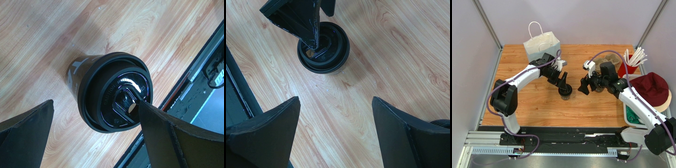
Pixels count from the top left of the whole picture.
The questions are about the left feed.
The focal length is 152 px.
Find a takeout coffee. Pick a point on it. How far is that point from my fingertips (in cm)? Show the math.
Where the fingertips would meet: at (96, 104), depth: about 14.9 cm
Takeout coffee: at (110, 91), depth: about 13.9 cm
Forward = object depth - fingertip depth = 13.9 - 14.9 = -1.0 cm
Right of the fingertips: about 1.3 cm
Down from the fingertips: about -1.3 cm
Distance = sqrt(forward^2 + right^2 + down^2) = sqrt((-1.0)^2 + 1.3^2 + (-1.3)^2) = 2.1 cm
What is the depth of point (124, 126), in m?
0.162
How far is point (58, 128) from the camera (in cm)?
25.3
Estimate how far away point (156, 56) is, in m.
0.312
